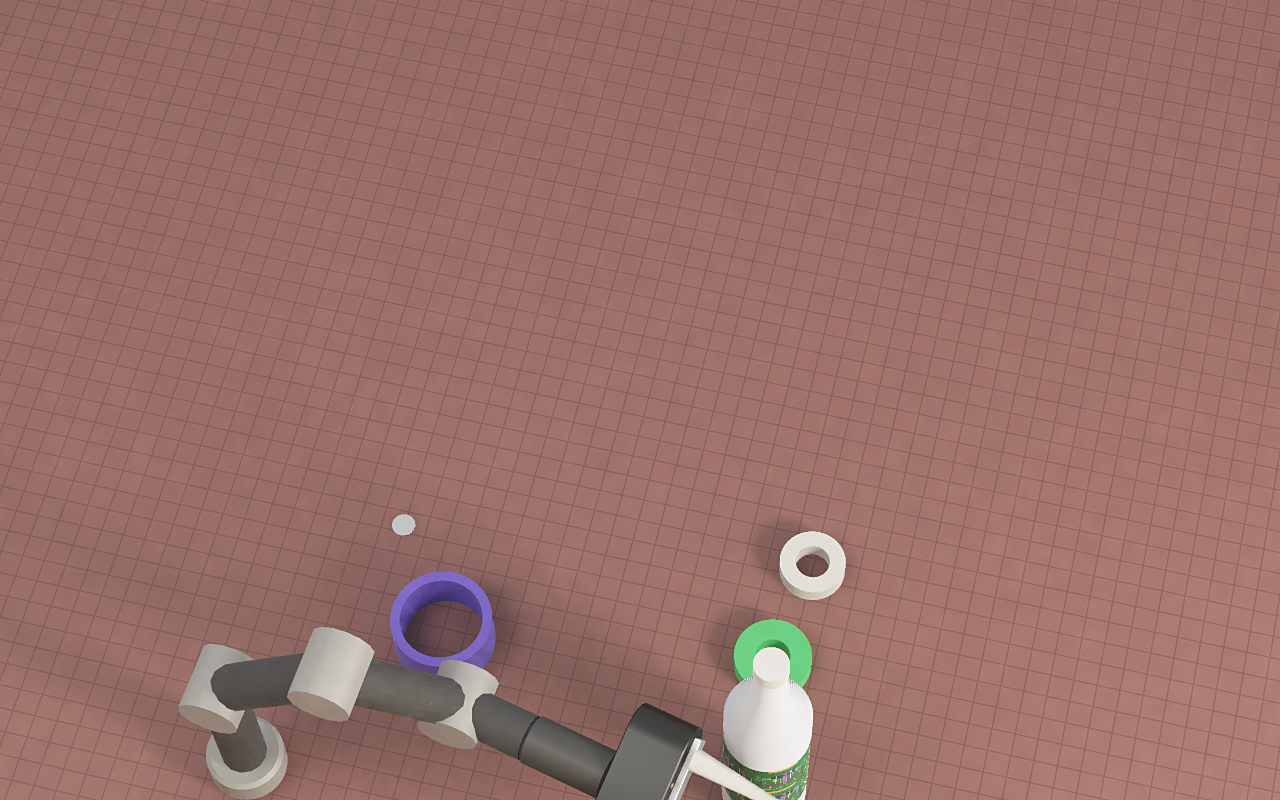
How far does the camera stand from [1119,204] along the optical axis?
9.632 feet

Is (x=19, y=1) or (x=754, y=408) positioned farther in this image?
(x=19, y=1)

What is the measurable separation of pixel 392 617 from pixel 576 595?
178 millimetres

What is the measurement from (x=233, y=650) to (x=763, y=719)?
0.454m

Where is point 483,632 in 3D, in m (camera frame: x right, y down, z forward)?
(-0.142, 0.212, 2.687)

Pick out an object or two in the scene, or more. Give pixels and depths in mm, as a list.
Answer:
- coin (403,525): 2787 mm

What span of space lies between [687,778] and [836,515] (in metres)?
0.406

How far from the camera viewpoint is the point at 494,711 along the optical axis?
2.497m

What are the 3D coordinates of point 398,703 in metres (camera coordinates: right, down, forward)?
(-0.199, 0.250, 2.434)

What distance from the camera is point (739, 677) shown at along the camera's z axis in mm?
2703

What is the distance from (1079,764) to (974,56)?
767 mm

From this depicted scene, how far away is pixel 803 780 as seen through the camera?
2.589 metres

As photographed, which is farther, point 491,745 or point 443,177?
point 443,177

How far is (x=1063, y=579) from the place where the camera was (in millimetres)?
2753

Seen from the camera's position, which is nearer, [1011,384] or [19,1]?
[1011,384]

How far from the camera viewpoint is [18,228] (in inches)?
115.90

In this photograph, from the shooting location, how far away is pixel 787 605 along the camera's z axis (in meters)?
2.746

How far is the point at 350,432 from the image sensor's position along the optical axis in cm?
283.5
